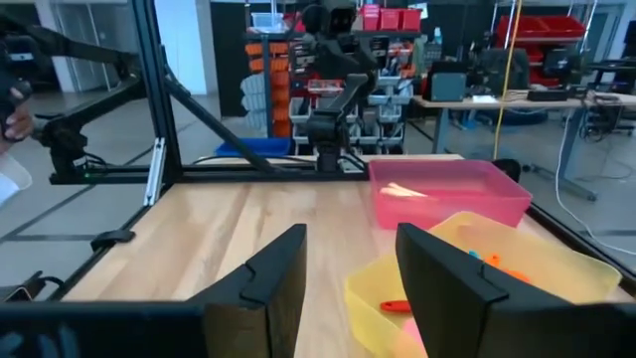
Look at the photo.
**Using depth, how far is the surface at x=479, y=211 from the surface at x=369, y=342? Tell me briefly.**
Roughly 31 cm in a straight line.

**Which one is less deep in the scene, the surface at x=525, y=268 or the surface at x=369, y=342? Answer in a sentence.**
The surface at x=369, y=342 sits closer.

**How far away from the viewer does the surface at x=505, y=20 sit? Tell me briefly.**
About 403 cm.

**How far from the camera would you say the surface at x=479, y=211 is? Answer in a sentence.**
I'd estimate 53 cm.

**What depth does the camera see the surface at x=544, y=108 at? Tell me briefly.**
220 cm from the camera.

